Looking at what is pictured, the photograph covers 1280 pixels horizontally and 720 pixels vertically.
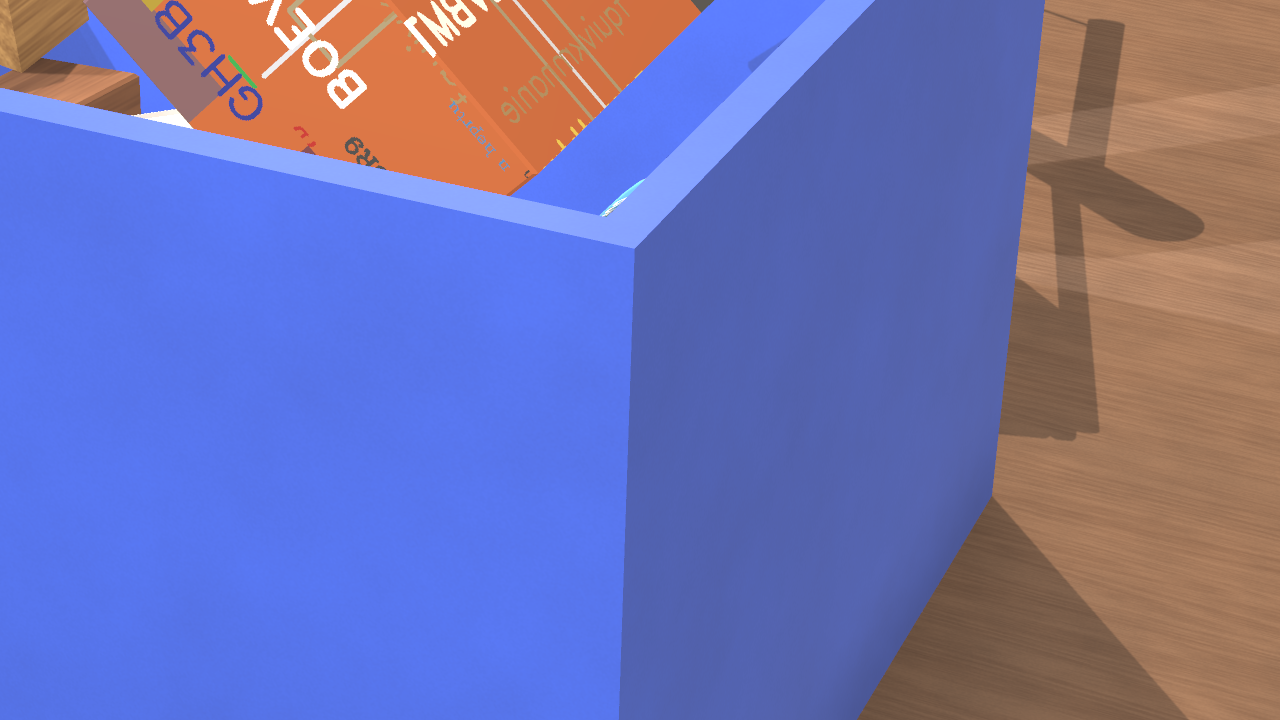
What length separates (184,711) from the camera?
616 mm

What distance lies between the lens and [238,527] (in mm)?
586

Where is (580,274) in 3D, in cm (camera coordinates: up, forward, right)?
(1.6, 52.4, -1.1)

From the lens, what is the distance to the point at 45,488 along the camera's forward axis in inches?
23.74

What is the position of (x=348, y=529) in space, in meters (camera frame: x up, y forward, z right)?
(-0.035, 0.574, -0.059)

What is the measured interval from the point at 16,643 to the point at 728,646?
159 millimetres

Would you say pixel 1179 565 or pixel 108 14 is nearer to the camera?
pixel 108 14

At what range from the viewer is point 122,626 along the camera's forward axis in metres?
0.612

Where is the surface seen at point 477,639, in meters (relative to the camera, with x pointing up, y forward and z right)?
(-0.057, 0.574, -0.033)

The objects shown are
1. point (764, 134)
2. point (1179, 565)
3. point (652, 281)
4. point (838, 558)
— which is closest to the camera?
point (652, 281)

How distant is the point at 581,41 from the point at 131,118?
0.118m

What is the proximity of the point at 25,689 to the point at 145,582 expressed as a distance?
5.1cm

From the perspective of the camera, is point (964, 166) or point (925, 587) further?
point (925, 587)

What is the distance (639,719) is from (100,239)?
0.483ft

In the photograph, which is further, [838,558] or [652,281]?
[838,558]

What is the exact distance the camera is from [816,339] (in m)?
0.645

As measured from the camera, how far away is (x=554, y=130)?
0.614 meters

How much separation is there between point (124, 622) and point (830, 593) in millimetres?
186

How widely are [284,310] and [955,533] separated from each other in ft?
1.065

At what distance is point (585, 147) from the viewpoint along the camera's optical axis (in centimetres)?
85.8

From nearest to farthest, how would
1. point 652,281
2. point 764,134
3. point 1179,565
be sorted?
point 652,281
point 764,134
point 1179,565

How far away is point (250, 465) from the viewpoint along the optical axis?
22.73 inches

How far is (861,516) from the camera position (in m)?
0.720
